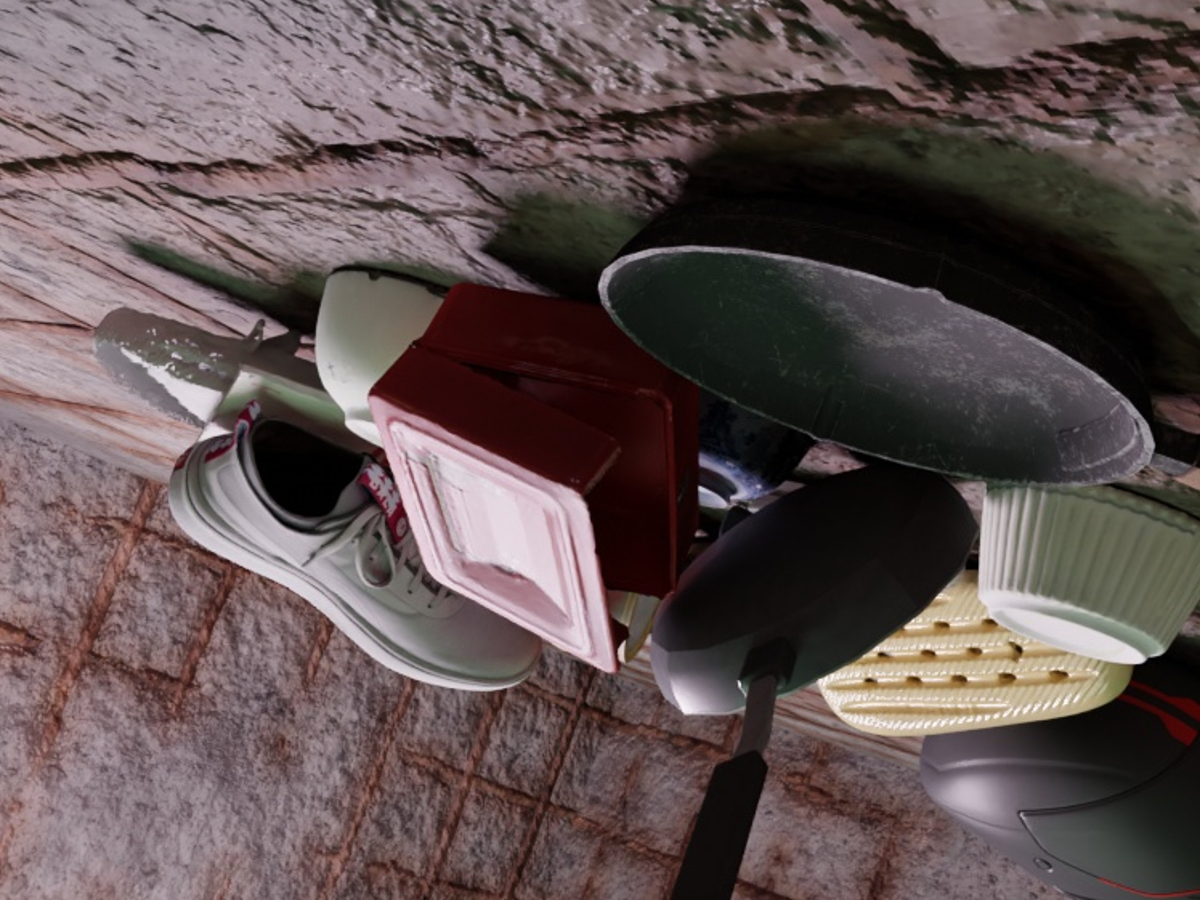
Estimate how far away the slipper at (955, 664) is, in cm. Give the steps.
Edge pixels: (827, 706), (1132, 668)
Actual span across the line of sight ≈ 19.6 cm
Span in the image = √((1132 − 827)² + (706 − 668)²) = 307 px
Focal length ≈ 1470 px
Distance = focal length × actual span ÷ span in the image = 1470 × 19.6 ÷ 307 = 93.9 cm
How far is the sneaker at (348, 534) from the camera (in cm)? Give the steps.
Edge pixels: (192, 444), (536, 668)
Actual span across the line of sight ≈ 25.7 cm
Span in the image = √((536 − 192)² + (668 − 444)²) = 411 px
Distance = focal length × actual span ÷ span in the image = 1470 × 25.7 ÷ 411 = 91.9 cm
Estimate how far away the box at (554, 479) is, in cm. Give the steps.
Edge pixels: (377, 378), (688, 548)
Actual span across the line of sight ≈ 16.8 cm
Span in the image = √((688 − 377)² + (548 − 378)²) = 354 px
Distance = focal length × actual span ÷ span in the image = 1470 × 16.8 ÷ 354 = 69.8 cm
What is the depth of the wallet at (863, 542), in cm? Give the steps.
Edge pixels: (719, 538), (976, 538)
Actual span across the line of sight ≈ 15.1 cm
Span in the image = 976 − 719 = 257 px
Distance = focal length × actual span ÷ span in the image = 1470 × 15.1 ÷ 257 = 86.4 cm
